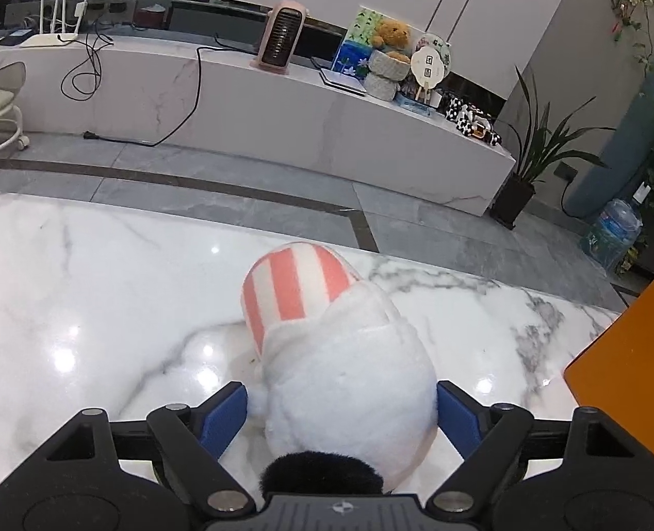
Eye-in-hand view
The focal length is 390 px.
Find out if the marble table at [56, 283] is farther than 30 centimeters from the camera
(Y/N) N
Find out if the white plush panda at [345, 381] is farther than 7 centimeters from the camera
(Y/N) Y
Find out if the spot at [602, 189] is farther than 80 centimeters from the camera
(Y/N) Y
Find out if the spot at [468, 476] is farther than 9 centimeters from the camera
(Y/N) N
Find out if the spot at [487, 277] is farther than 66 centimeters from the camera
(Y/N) Y
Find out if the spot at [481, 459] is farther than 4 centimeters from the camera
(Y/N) Y
